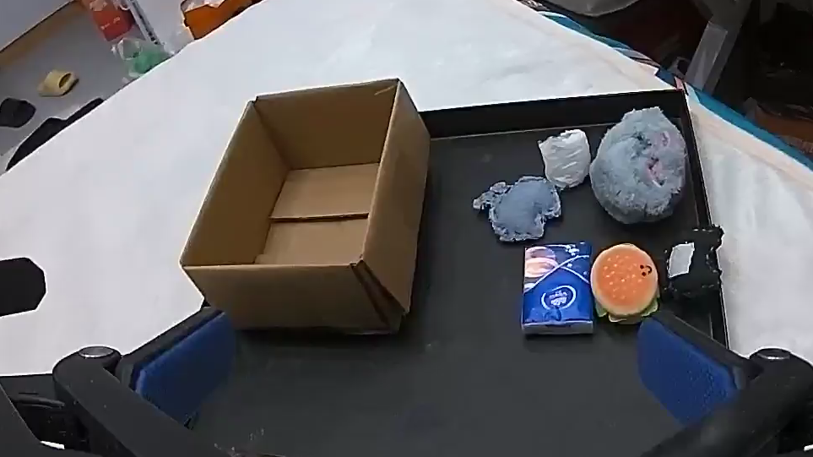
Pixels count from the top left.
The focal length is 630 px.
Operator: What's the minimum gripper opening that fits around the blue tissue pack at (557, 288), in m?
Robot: 0.050 m
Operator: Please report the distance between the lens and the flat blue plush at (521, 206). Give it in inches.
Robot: 20.3 in
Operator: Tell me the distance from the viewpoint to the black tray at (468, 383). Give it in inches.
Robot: 17.0 in
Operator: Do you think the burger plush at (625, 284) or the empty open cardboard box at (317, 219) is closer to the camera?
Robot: The burger plush
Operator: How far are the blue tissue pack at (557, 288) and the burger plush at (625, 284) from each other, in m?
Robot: 0.050 m
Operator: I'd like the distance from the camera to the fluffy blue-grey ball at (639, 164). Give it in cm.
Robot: 46.4 cm
